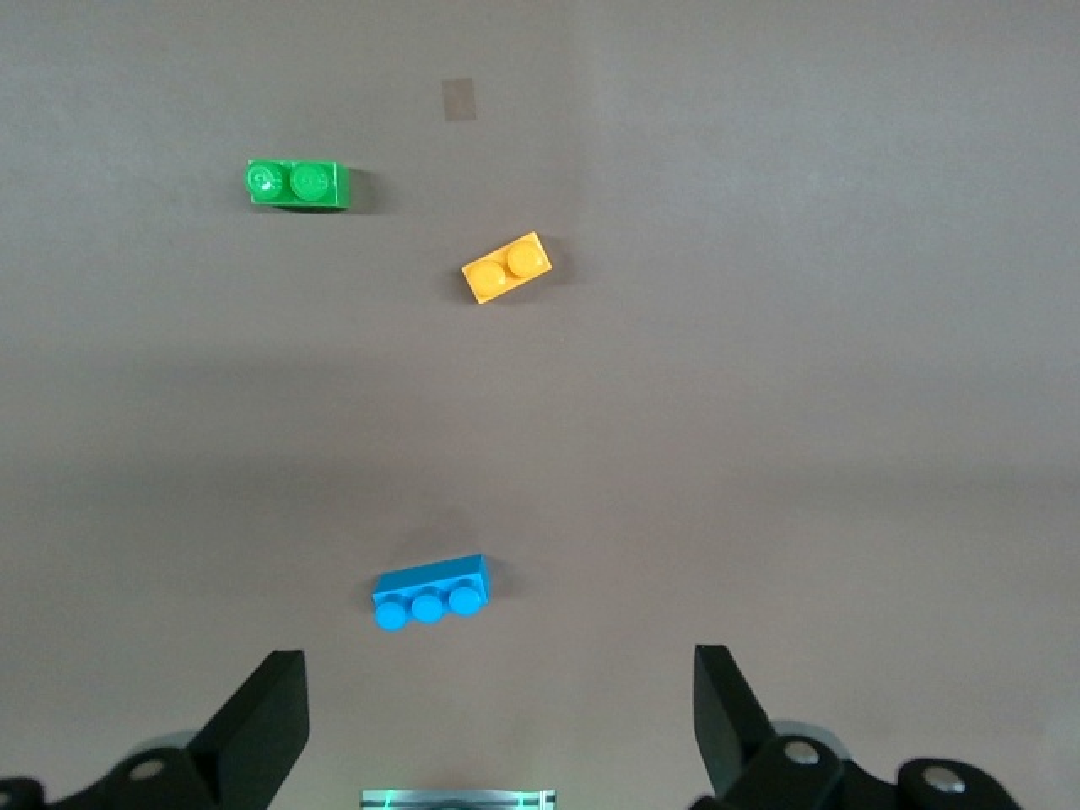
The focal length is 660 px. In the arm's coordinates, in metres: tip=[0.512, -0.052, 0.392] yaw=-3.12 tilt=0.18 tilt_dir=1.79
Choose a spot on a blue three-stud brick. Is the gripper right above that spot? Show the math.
Blue three-stud brick: at (431, 594)
Spot straight below the gripper: (514, 364)
Gap right in the picture ≈ -0.076 m
Gap up in the picture ≈ -0.182 m
Picture right, in the arm's axes = (cos(yaw), sin(yaw)) = (cos(-3.12), sin(-3.12)) = (-1.000, -0.022)
Picture up, in the arm's axes = (-sin(yaw), cos(yaw)) = (0.022, -1.000)
Move = gap right × picture right + gap up × picture up = -0.076 × (-1.000, -0.022) + (-0.182) × (0.022, -1.000) = (0.072, 0.184) m
New position = tip + move = (0.512, -0.052) + (0.072, 0.184) = (0.584, 0.132) m
Distance to move = √(0.072² + 0.184²) = 0.198 m
Lined up (within 0.02 m)? 0.198 ≥ 0.02, so no
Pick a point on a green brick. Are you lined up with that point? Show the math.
Green brick: at (299, 184)
Spot straight below the gripper: (514, 364)
Gap right in the picture ≈ -0.147 m
Gap up in the picture ≈ 0.143 m
Picture right, in the arm's axes = (cos(yaw), sin(yaw)) = (cos(-3.12), sin(-3.12)) = (-1.000, -0.022)
Picture up, in the arm's axes = (-sin(yaw), cos(yaw)) = (0.022, -1.000)
Move = gap right × picture right + gap up × picture up = -0.147 × (-1.000, -0.022) + 0.143 × (0.022, -1.000) = (0.150, -0.140) m
New position = tip + move = (0.512, -0.052) + (0.150, -0.140) = (0.662, -0.192) m
Distance to move = √(0.150² + (-0.140)²) = 0.205 m
Lined up (within 0.02 m)? 0.205 ≥ 0.02, so no
